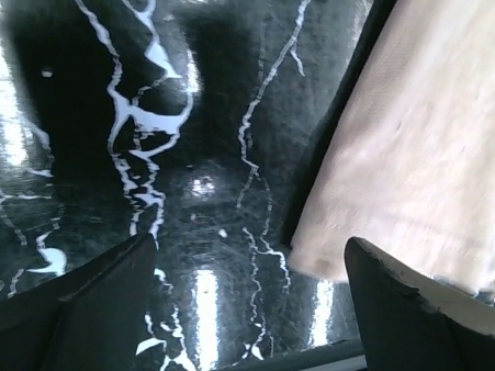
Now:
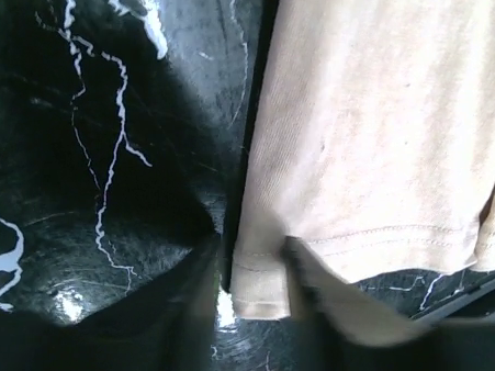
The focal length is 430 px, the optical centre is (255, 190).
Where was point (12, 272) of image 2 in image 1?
[170, 136]
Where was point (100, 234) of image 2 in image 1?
[246, 125]
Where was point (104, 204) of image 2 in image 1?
[258, 98]
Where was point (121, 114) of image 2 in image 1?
[298, 22]
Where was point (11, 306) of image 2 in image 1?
[158, 168]
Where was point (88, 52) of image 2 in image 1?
out of view
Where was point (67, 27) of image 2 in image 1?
out of view
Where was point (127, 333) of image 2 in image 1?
on the gripper
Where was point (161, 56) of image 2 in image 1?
out of view
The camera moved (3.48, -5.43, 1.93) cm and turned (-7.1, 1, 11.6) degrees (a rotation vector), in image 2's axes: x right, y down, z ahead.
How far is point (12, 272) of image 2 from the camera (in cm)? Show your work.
In image 1: (170, 136)
Lens distortion: small
With the camera's turn undone = (170, 136) rotated by (7.1, -1, -11.6) degrees = (146, 100)
Shift in y = 100 - 272 = -172 px
Pixels from centre = 100 - 190 = -90 px
Depth = (focal length * move down - pixels from centre * move ahead) / shift = (430 * (-5.43) - (-90) * 1.93) / (-172) = (-2334.9 - (-173.7)) / (-172) = -2161.2 / (-172) = 12.6 cm
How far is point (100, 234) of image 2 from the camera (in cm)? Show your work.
In image 1: (246, 125)
Lens distortion: small
With the camera's turn undone = (246, 125) rotated by (7.1, -1, -11.6) degrees = (219, 73)
Shift in y = 73 - 234 = -161 px
Pixels from centre = 73 - 190 = -117 px
Depth = (focal length * move down - pixels from centre * move ahead) / shift = (430 * (-5.43) - (-117) * 1.93) / (-161) = (-2334.9 - (-225.81)) / (-161) = -2109.09 / (-161) = 13.1 cm
